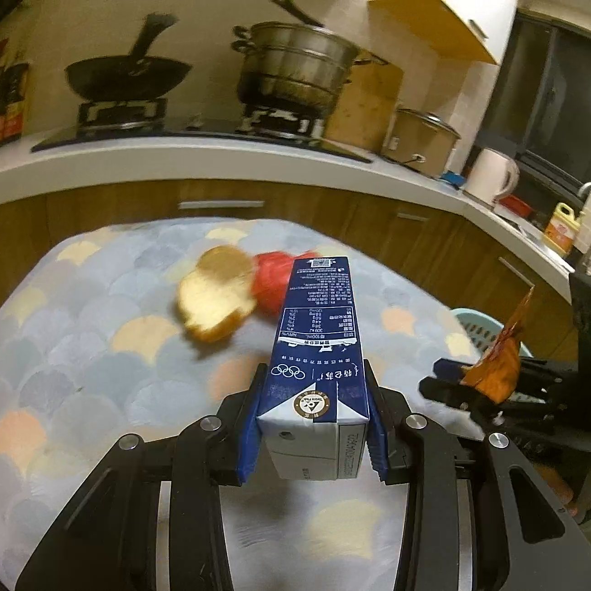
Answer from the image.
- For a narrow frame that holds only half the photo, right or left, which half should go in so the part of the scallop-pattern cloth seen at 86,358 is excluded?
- right
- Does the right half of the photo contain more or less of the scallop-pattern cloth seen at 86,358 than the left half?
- less
